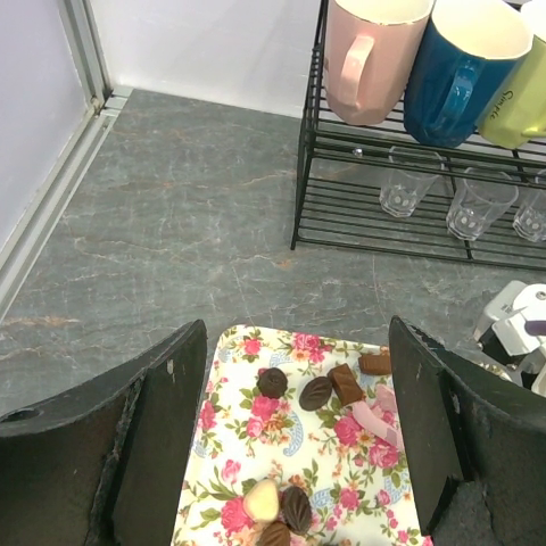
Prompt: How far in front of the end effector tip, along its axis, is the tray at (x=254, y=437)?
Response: Approx. 59 mm.

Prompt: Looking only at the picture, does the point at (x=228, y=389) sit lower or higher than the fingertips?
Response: Lower.

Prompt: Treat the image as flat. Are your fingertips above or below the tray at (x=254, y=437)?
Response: Above.

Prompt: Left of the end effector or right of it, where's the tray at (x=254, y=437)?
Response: Left.

